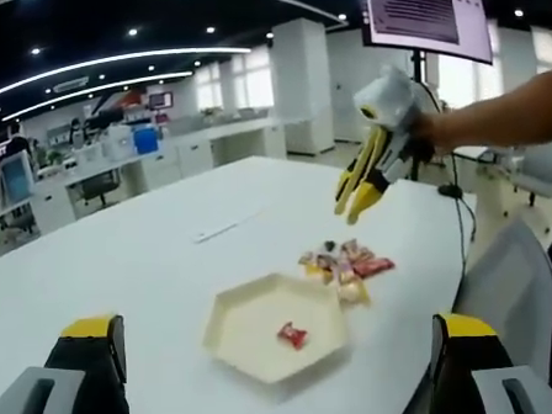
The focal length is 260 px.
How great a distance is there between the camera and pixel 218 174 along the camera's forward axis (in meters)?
1.263

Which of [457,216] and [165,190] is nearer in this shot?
[457,216]

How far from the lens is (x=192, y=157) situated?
2.627m

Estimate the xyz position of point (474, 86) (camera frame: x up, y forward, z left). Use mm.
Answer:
(1953, 2964, -3242)

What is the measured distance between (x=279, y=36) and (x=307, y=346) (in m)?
5.206

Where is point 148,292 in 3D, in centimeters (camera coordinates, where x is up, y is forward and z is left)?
(-17.8, 47.2, 26.4)

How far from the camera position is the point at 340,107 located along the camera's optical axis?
16.141 ft

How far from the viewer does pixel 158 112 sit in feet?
15.971

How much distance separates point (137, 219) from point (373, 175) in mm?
809

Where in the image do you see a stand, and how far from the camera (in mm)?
[417,67], 917 mm

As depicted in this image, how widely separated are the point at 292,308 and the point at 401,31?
3.343 feet

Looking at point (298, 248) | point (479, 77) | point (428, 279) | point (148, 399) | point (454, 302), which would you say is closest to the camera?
point (148, 399)

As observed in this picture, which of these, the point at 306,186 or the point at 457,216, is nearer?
the point at 457,216

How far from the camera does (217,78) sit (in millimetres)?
5875

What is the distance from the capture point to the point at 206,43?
5.006 meters

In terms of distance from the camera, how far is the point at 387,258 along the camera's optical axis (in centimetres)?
51.6

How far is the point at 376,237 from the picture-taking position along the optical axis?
0.598 meters

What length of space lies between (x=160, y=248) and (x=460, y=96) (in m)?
4.651
